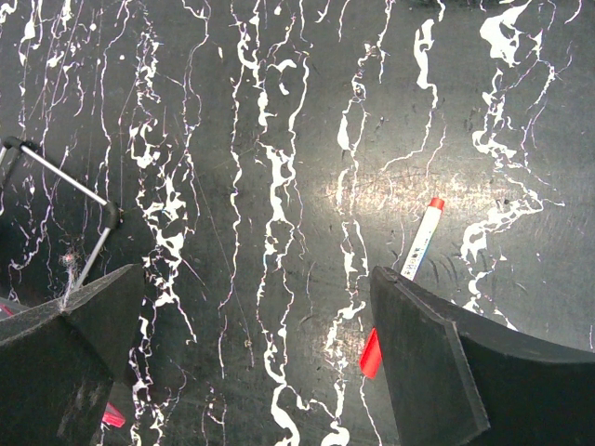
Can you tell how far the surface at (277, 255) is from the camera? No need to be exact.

The depth is 0.33 m.

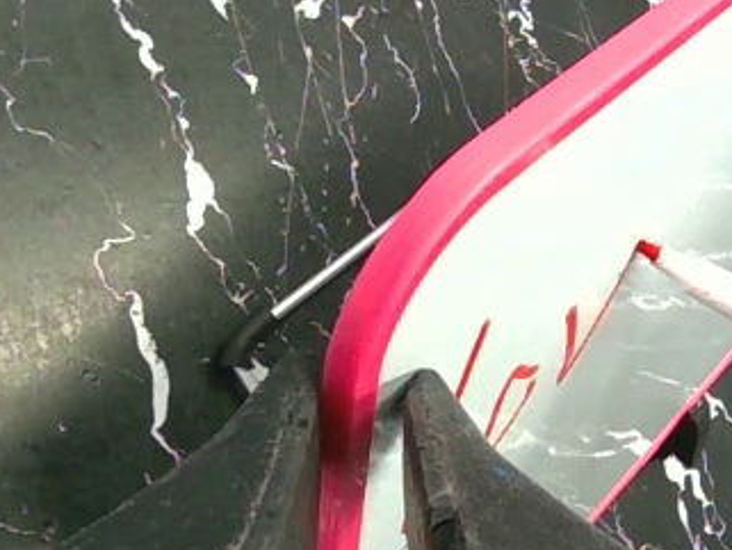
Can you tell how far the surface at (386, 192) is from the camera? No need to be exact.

The depth is 0.41 m.

